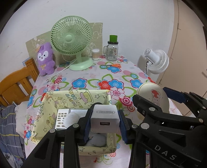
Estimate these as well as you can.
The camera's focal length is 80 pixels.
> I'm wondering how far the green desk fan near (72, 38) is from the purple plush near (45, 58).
24.5 cm
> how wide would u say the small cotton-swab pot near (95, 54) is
6.2 cm
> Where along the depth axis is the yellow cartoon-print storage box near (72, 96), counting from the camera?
21.2 cm
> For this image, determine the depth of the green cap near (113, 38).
42.7 cm
